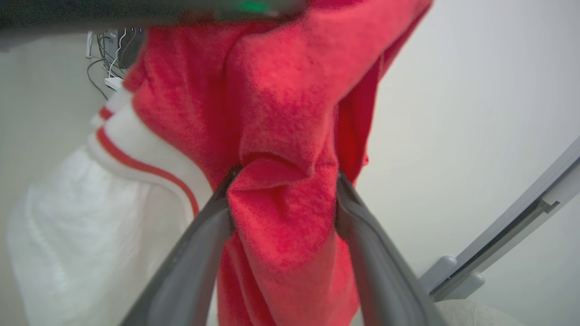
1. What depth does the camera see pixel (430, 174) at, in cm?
approximately 56.2 centimetres
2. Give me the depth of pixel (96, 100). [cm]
approximately 110.6 centimetres
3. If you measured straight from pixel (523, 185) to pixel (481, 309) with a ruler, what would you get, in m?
approximately 0.307 metres
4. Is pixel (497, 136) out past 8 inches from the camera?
yes
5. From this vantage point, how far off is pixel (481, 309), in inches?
approximately 14.0 inches
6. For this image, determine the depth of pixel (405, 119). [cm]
approximately 55.1 centimetres
